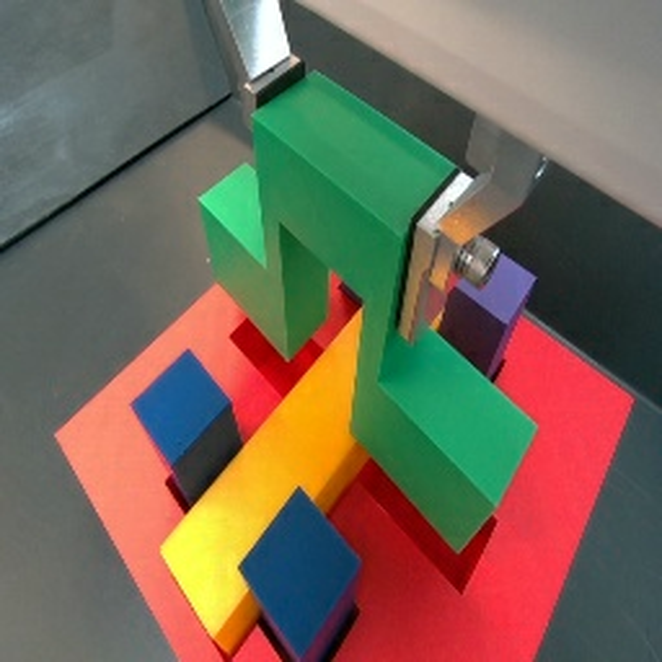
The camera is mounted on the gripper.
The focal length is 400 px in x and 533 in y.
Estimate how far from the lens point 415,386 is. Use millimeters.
148
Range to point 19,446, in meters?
0.274
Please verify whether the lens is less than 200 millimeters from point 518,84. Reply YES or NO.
YES.
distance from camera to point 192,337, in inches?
9.8
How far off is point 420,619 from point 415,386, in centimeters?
8.4
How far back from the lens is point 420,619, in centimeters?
17.5
